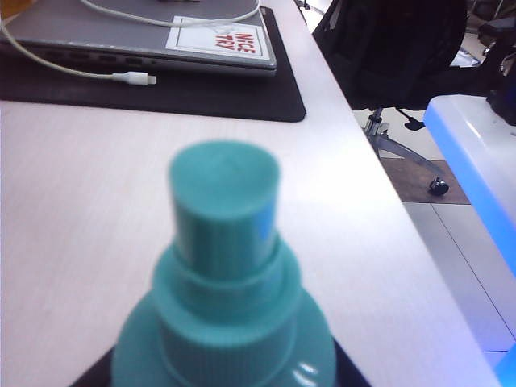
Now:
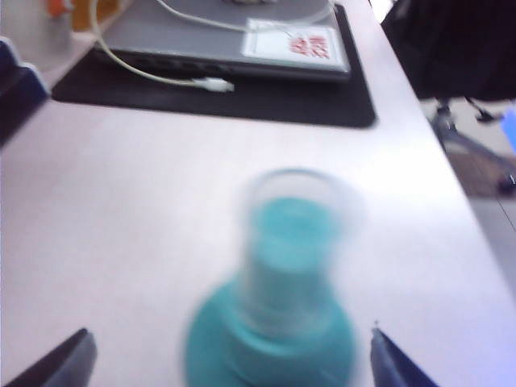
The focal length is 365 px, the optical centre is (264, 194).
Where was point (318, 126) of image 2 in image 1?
[247, 119]
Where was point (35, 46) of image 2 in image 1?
out of view
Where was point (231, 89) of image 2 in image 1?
[153, 81]
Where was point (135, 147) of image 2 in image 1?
[41, 142]
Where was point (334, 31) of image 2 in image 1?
[260, 28]
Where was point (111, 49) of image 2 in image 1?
[18, 41]
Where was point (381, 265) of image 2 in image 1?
[311, 251]
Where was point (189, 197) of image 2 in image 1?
[103, 192]
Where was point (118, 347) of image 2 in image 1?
[10, 361]
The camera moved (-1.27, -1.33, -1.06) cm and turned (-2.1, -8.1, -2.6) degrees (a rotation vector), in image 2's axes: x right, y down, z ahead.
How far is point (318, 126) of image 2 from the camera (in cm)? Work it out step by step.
In image 1: (247, 119)
Lens distortion: small
With the camera's turn undone = (247, 119) rotated by (2.1, 8.1, 2.6) degrees = (303, 105)
Shift in y = 105 - 126 = -21 px
Pixels from centre = 105 - 194 = -89 px
Depth = (focal length · move down - pixels from centre · move ahead) / shift = (365 · (-1.33) - (-89) · (-1.06)) / (-21) = (-485.45 - 94.34) / (-21) = -579.79 / (-21) = 27.6 cm
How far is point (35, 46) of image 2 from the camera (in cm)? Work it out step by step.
In image 1: out of view, so can't triangulate
Estimated depth ≈ 31.3 cm
